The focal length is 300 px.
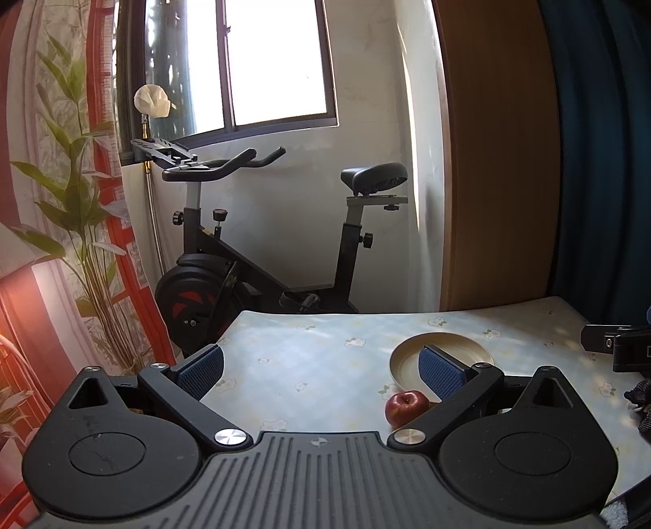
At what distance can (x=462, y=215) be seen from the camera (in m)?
0.620

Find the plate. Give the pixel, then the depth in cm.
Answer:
[406, 358], 54.7 cm

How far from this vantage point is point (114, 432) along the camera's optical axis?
0.053 m

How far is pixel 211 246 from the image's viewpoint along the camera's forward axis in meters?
1.070

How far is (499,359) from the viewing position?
1.647ft

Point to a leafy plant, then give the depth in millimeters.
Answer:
[77, 210], 552 millimeters

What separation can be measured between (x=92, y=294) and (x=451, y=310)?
0.915 metres

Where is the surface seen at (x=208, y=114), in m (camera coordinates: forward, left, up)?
(1.285, 0.570, 0.804)

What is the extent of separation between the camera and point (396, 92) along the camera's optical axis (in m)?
1.034

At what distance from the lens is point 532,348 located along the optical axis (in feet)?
1.654

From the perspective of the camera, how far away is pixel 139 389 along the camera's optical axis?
0.082m

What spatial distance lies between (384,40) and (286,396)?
128.9 centimetres

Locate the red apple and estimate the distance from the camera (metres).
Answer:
[406,407], 0.378 metres

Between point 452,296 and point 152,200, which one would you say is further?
point 152,200

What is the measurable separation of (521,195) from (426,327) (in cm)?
38.5

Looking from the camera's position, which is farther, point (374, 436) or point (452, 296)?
point (452, 296)

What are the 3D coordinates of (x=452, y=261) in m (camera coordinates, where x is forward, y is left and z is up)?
(0.668, -0.303, 0.036)

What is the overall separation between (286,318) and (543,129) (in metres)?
0.792

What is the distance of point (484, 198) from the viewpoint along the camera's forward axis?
1.962 ft

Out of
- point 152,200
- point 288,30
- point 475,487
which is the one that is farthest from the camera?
point 152,200
